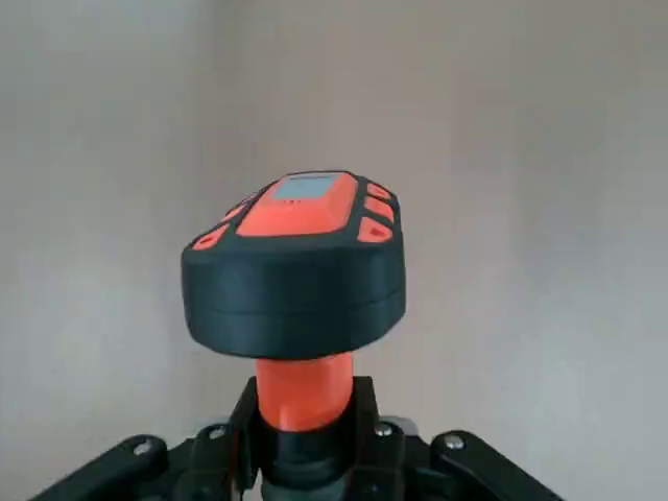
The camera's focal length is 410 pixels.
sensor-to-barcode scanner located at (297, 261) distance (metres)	0.105
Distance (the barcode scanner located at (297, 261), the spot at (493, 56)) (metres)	0.288
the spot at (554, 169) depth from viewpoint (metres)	0.316
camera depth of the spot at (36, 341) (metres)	0.364
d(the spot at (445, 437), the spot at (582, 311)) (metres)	0.281
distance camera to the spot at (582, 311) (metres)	0.326
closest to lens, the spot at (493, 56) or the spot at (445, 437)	spot at (445, 437)
